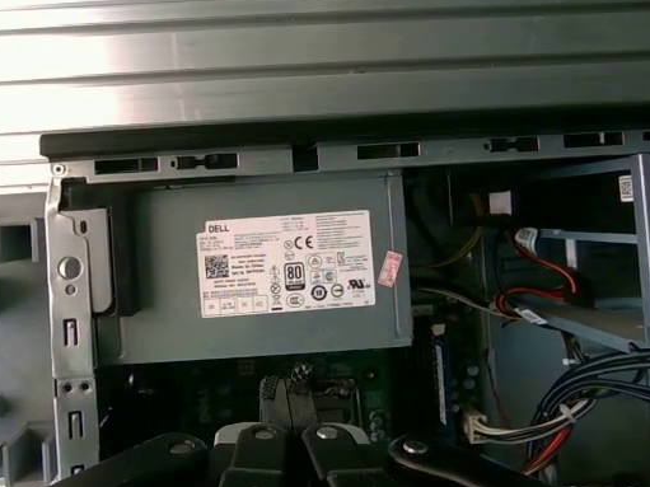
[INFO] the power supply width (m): 0.078
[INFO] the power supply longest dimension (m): 0.119
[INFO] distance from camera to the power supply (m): 0.222
